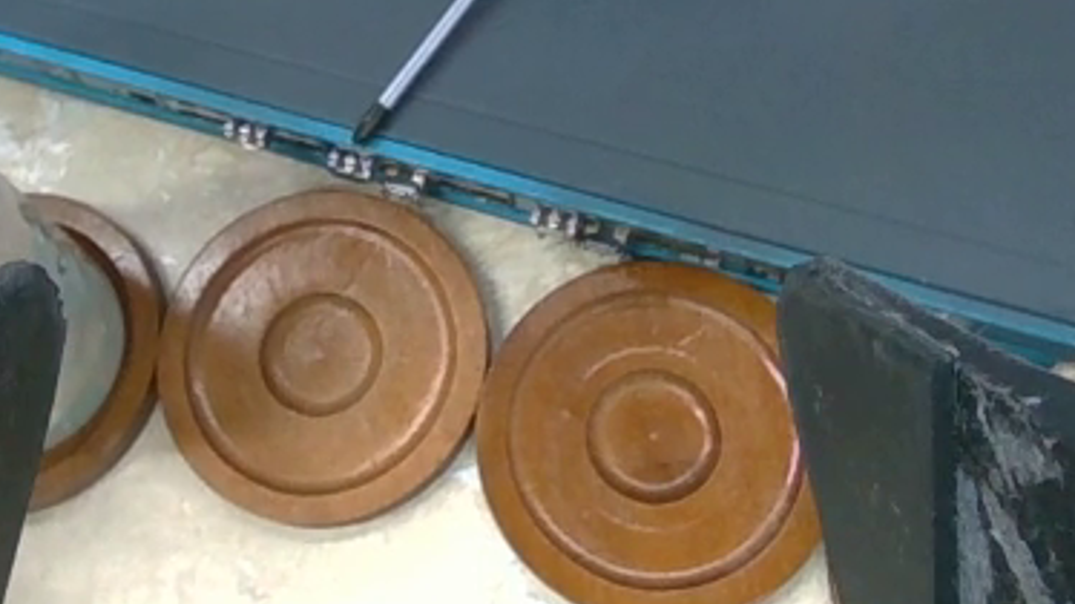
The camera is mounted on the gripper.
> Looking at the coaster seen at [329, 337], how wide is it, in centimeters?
11 cm.
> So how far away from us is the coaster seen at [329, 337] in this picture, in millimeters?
408 mm.
